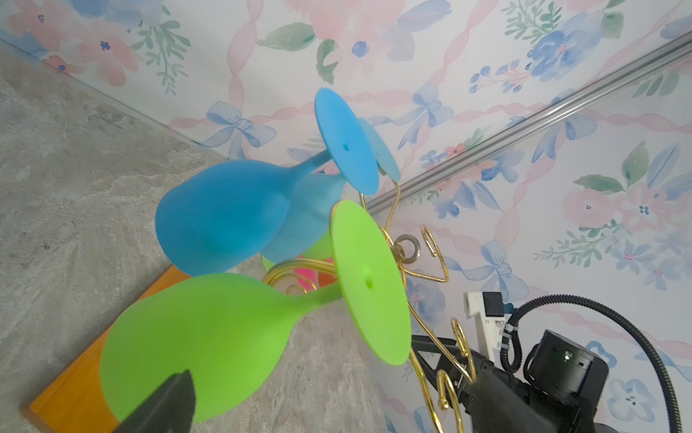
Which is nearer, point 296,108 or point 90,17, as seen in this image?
point 90,17

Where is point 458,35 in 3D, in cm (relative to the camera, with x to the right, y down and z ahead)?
(19.9, -30.3, 58.7)

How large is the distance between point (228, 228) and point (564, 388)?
430 millimetres

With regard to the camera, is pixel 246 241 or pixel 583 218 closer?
pixel 246 241

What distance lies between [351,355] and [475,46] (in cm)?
65.9

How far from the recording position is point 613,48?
0.712 metres

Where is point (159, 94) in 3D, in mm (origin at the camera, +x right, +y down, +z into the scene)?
(-305, -186, 518)

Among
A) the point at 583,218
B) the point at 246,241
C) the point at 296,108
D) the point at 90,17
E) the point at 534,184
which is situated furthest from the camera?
the point at 534,184

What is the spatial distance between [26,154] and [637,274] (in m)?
1.016

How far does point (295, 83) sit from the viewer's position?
0.580 m

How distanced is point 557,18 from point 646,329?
0.572 meters

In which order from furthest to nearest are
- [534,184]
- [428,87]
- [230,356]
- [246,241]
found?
[534,184] > [428,87] > [246,241] > [230,356]

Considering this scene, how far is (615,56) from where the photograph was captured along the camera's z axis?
2.420 ft

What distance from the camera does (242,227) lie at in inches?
9.68

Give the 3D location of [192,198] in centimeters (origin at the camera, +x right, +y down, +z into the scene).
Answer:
(-11.7, -1.3, 24.4)

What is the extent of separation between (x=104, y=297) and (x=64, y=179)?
0.468 ft

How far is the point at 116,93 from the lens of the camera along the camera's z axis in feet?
1.619

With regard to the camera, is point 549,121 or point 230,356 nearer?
point 230,356

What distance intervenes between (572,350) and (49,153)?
667mm

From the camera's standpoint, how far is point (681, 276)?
0.660 metres

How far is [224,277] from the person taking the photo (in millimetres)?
199

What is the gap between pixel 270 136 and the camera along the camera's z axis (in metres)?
0.673

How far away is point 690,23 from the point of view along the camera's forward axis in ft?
2.313
